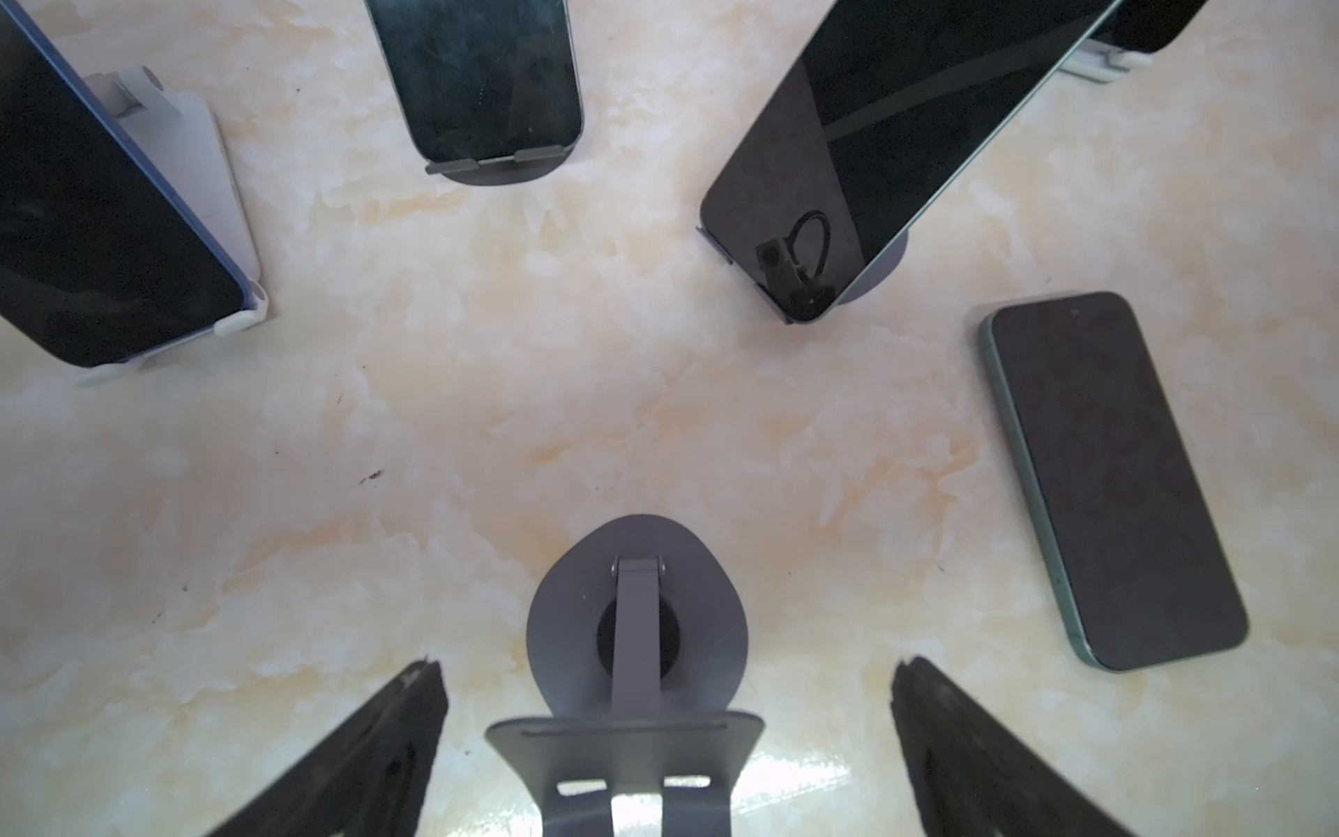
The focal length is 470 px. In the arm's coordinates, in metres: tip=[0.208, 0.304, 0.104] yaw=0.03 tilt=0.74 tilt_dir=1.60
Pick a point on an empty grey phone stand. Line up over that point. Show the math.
Empty grey phone stand: pixel (637, 653)
Going straight down, the gripper lands at: (661, 635)
Error right in the picture ≈ -0.008 m
Error up in the picture ≈ -0.005 m
Picture right, in the arm's axes = (cos(yaw), sin(yaw)) = (cos(0.03), sin(0.03)) = (1.000, 0.030)
Picture up, in the arm's axes = (-sin(yaw), cos(yaw)) = (-0.030, 1.000)
Move = error right · picture right + error up · picture up = -0.008 · (1.000, 0.030) + (-0.005) · (-0.030, 1.000) = (-0.008, -0.005) m
Goal = tip + move = (0.208, 0.304) + (-0.008, -0.005) = (0.200, 0.299) m
Length of the move = √((-0.008)² + (-0.005)²) = 0.009 m
Lined up before the move (within 0.02 m)? 0.009 < 0.02, so yes
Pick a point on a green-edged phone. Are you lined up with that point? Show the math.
Green-edged phone: pixel (1109, 478)
Going straight down, the gripper lands at: (661, 635)
Error right in the picture ≈ 0.191 m
Error up in the picture ≈ 0.053 m
Picture right, in the arm's axes = (cos(yaw), sin(yaw)) = (cos(0.03), sin(0.03)) = (1.000, 0.030)
Picture up, in the arm's axes = (-sin(yaw), cos(yaw)) = (-0.030, 1.000)
Move = error right · picture right + error up · picture up = 0.191 · (1.000, 0.030) + 0.053 · (-0.030, 1.000) = (0.189, 0.059) m
Goal = tip + move = (0.208, 0.304) + (0.189, 0.059) = (0.397, 0.363) m
Length of the move = √(0.189² + 0.059²) = 0.198 m
Lined up (within 0.02 m)? 0.198 ≥ 0.02, so no
